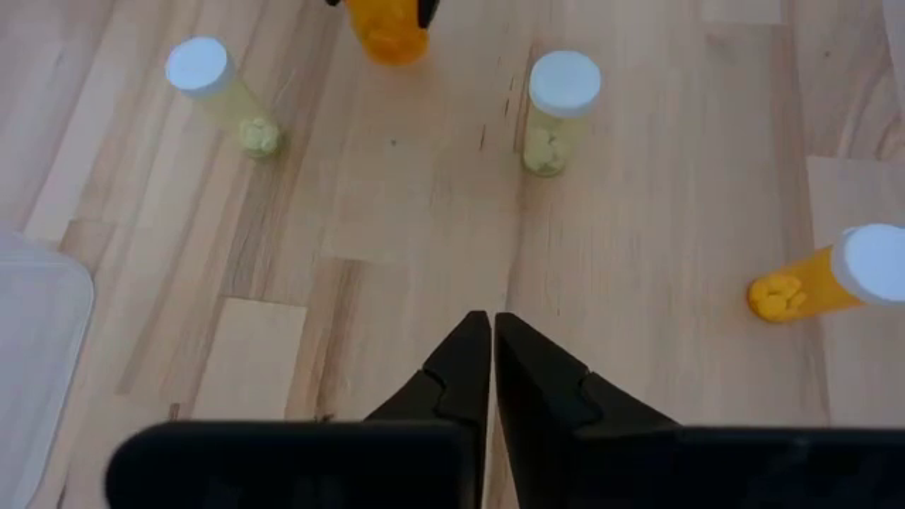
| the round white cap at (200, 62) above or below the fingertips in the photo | Above |
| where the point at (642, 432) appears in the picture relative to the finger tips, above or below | Below |
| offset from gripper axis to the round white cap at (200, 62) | Left: 0.115 m, up: 0.067 m |
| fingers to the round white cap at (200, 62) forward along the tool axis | 0.105 m |
